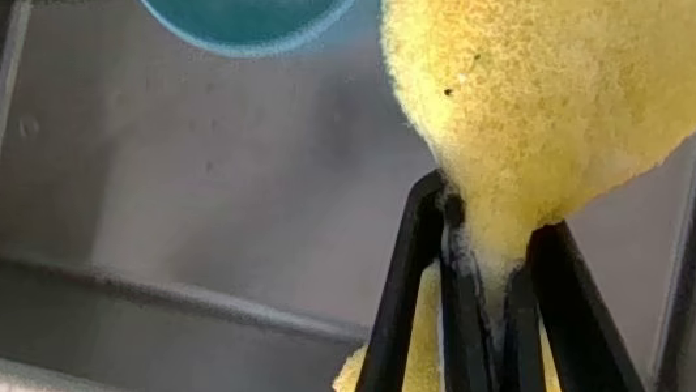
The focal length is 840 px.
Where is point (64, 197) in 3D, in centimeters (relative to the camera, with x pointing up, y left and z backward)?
(-0.2, 19.2, -58.6)

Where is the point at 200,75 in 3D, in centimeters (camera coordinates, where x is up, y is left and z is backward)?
(8.1, 9.8, -57.8)

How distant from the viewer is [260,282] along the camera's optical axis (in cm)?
55.6

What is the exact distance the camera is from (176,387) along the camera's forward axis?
37.9 cm

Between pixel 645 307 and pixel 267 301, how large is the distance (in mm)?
243

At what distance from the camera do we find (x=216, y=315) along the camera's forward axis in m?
0.560

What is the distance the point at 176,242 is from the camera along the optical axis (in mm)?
569

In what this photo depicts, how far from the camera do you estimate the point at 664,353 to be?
0.504 meters

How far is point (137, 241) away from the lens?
57.4 centimetres

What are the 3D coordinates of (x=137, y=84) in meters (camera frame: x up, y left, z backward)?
(0.075, 0.142, -0.586)

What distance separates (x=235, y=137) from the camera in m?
0.570

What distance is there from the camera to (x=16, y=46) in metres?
0.599

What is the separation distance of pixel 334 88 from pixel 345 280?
5.01 inches

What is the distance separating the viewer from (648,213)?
51.6cm
